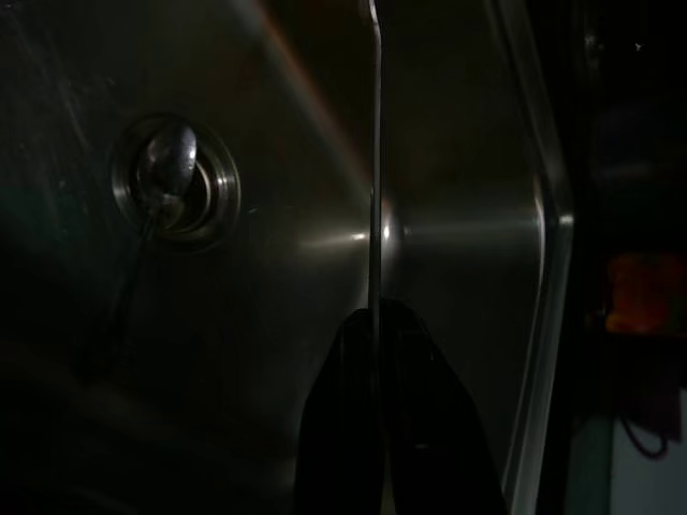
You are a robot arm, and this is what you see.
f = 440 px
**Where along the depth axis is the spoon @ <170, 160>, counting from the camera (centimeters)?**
31.7 cm

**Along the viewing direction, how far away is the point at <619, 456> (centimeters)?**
45.0 cm

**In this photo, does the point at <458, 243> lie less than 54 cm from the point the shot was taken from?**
Yes

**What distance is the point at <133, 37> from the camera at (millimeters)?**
285 mm

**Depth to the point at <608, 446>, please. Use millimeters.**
441 mm

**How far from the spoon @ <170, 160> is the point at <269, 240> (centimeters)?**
11.9 cm

